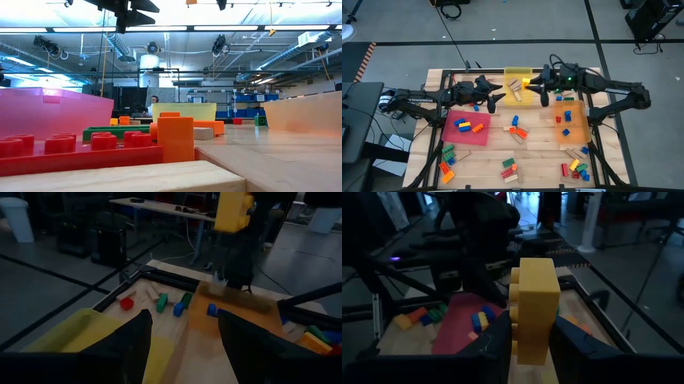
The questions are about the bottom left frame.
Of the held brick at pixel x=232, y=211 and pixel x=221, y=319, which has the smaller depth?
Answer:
Pixel x=221, y=319.
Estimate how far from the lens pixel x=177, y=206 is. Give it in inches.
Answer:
120.6 in.
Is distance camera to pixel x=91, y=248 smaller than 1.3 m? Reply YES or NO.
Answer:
NO.
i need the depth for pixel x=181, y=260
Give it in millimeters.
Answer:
2960 mm.
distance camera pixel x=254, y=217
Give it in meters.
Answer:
0.520 m.
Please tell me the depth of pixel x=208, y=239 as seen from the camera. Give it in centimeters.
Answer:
352.7 cm.
